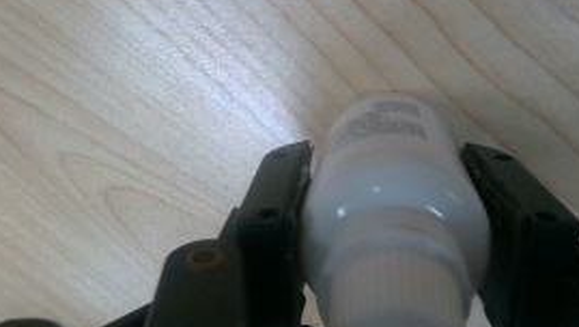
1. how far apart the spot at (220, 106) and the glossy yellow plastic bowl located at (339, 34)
Can't see any glossy yellow plastic bowl.
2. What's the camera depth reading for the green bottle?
Not in frame.
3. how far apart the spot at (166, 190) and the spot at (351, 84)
Around 5.9 centimeters.
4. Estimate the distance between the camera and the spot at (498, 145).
Around 11.2 centimeters.
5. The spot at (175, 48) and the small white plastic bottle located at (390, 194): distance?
Around 7.3 centimeters.
